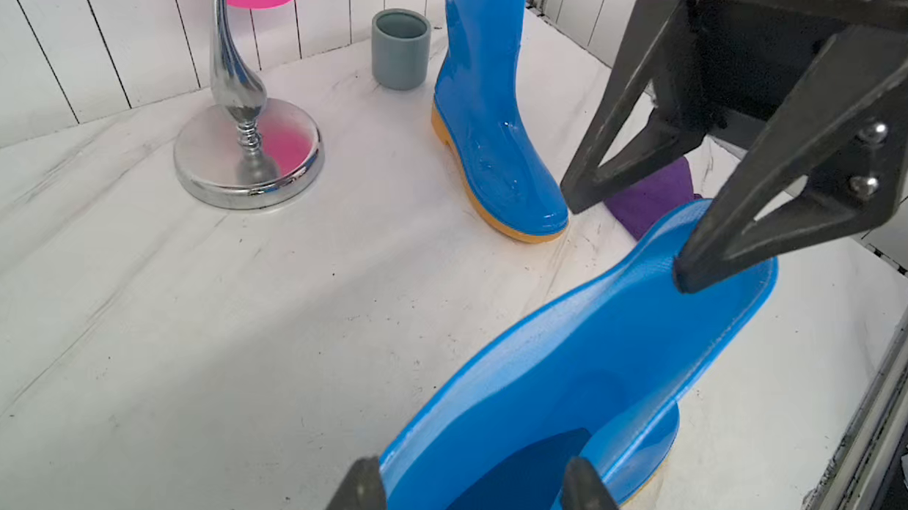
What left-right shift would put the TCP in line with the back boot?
right: 3.2 centimeters
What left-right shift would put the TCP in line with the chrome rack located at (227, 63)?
left: 19.5 centimeters
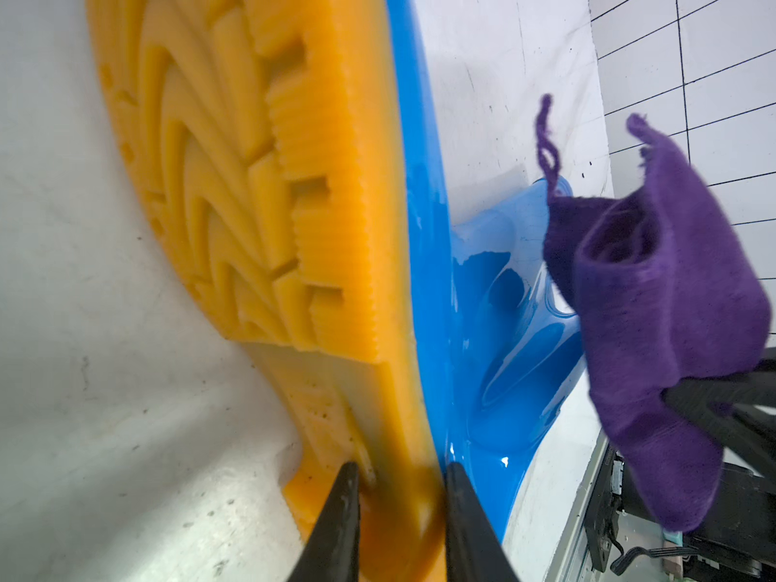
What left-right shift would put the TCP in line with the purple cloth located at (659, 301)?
right: 9.7 centimeters
